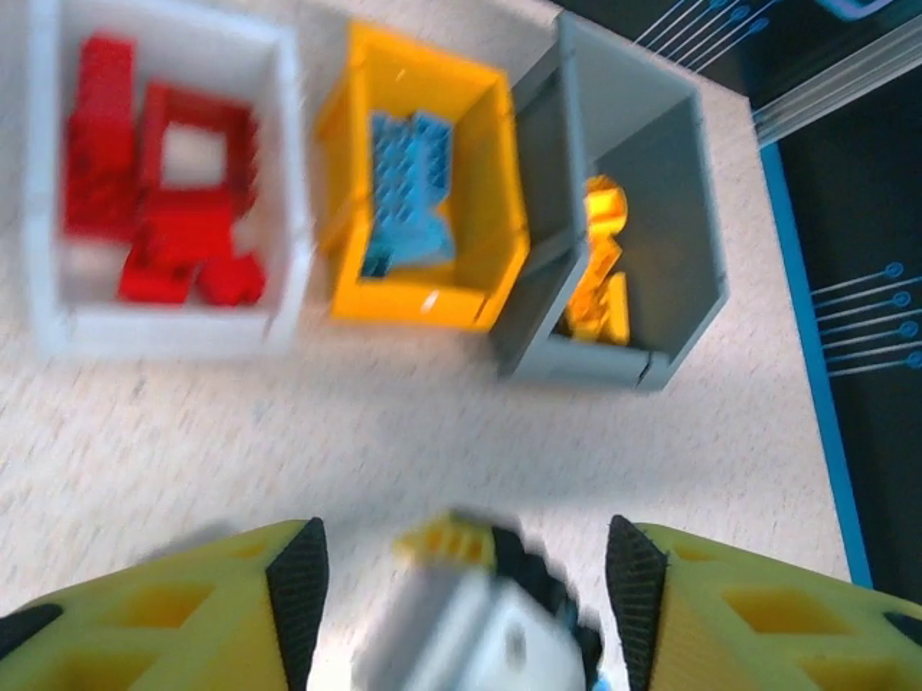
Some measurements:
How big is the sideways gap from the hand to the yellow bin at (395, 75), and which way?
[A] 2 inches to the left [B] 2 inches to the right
A
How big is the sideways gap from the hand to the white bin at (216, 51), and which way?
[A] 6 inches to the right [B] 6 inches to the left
B
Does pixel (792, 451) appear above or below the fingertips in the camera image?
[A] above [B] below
A
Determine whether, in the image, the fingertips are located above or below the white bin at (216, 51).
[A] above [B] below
B
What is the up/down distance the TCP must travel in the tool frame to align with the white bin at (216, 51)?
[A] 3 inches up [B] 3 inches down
A
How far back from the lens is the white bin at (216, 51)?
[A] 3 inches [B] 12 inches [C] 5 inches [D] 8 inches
B
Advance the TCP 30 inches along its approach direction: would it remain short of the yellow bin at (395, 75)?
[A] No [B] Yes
A
